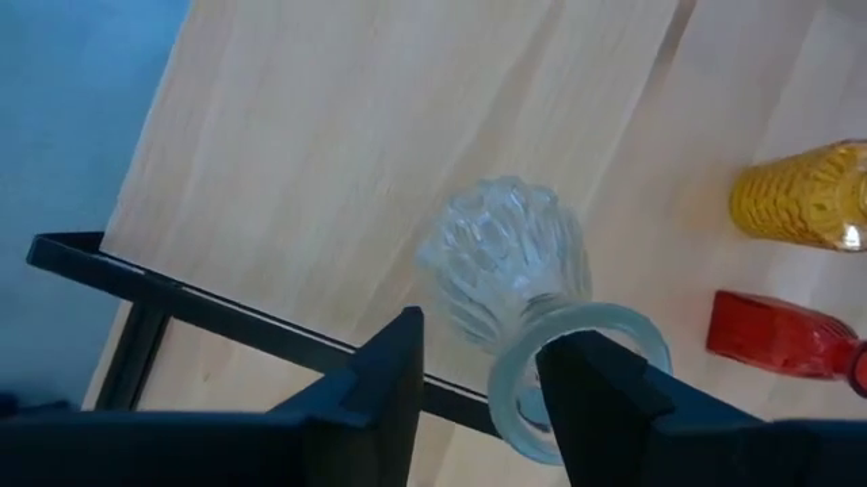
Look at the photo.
Should a planner that only sees the left half of the picture be able to grasp the red vase @ (x=780, y=337)?
no
If I push the red vase @ (x=780, y=337) from its left side, will it move toward the centre or away from the centre of the photo?
away from the centre
Of two statements, 'the yellow vase @ (x=799, y=195) is left of the centre' and 'the yellow vase @ (x=799, y=195) is right of the centre', which is true, the second or the first?
the second
If this photo were rotated 180 degrees, which would then sit nearer the top edge, the yellow vase @ (x=799, y=195) or the red vase @ (x=780, y=337)?
the red vase
